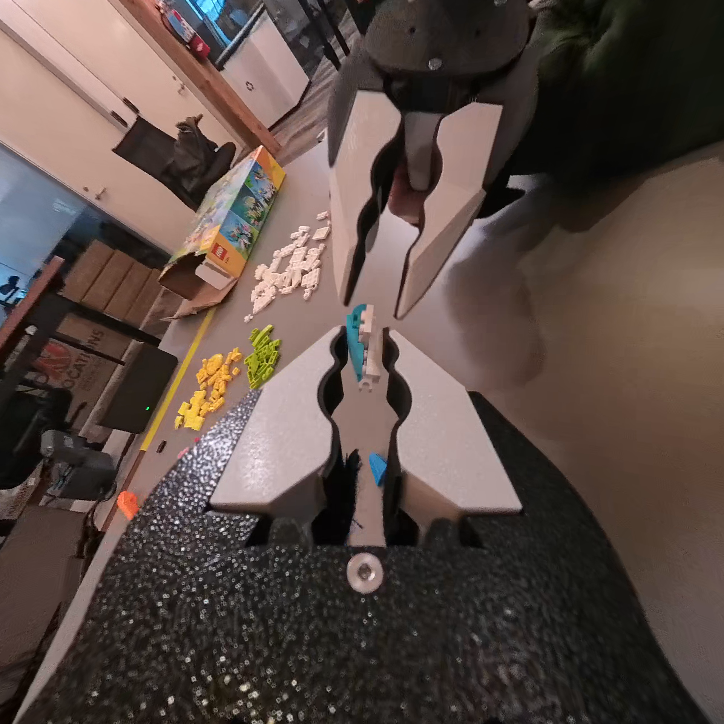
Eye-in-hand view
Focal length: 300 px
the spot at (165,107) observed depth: 3674 millimetres
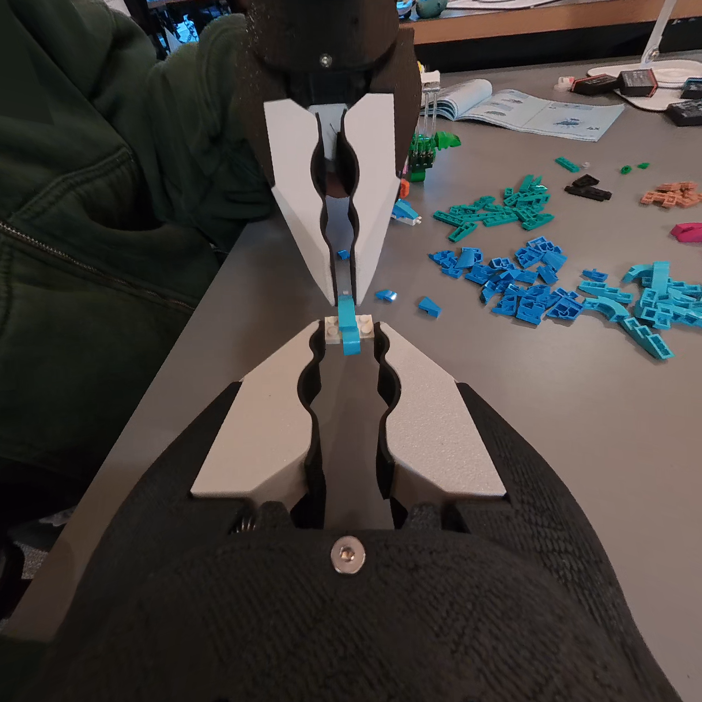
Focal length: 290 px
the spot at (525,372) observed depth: 188 millimetres
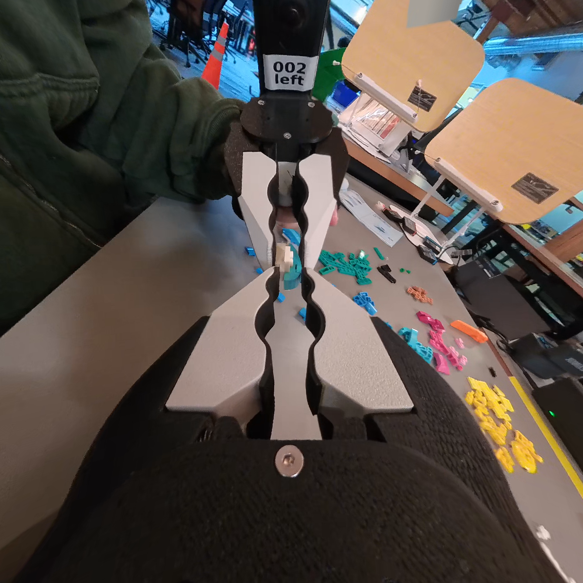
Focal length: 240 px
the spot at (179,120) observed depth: 255 millimetres
